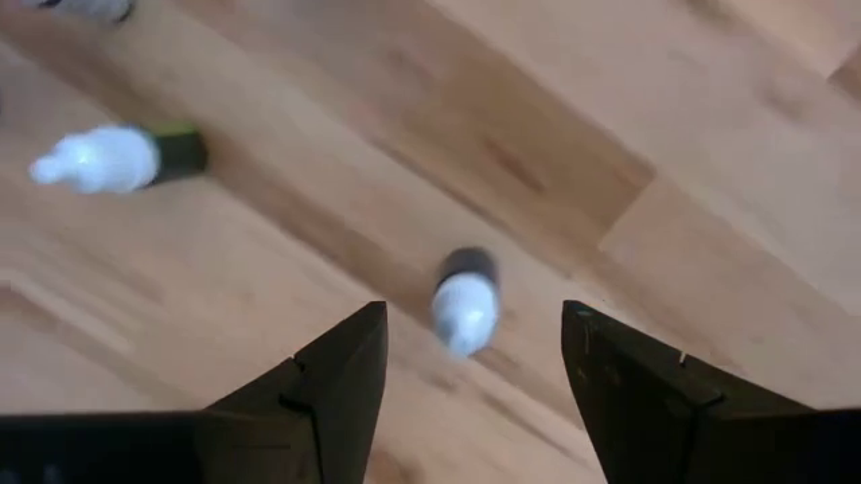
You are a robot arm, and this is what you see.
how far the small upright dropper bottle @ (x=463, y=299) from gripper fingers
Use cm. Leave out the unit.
0.6
